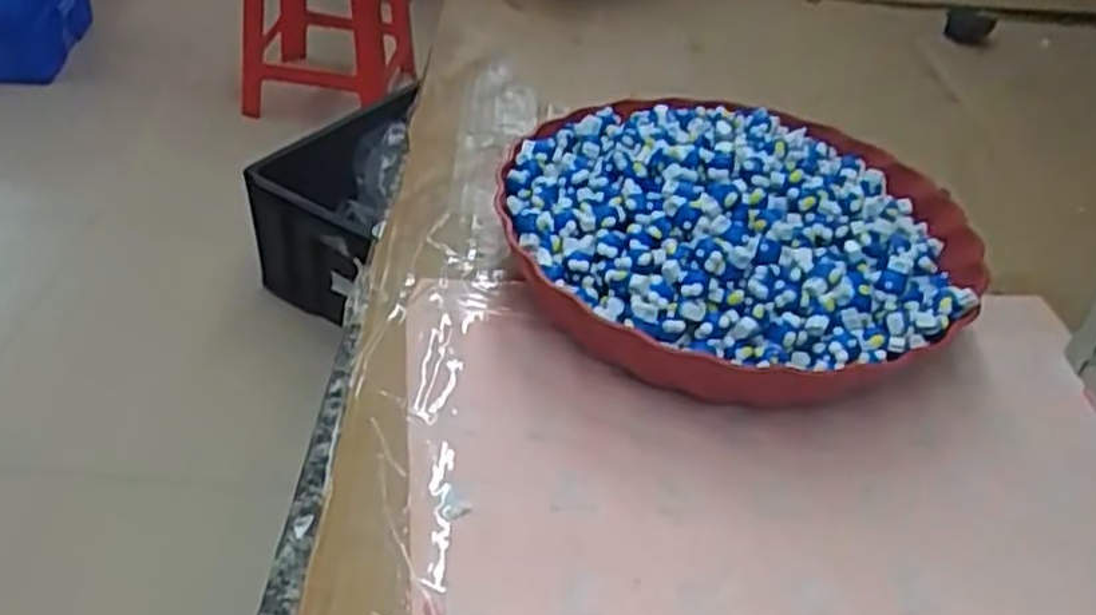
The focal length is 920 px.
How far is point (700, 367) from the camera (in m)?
0.440
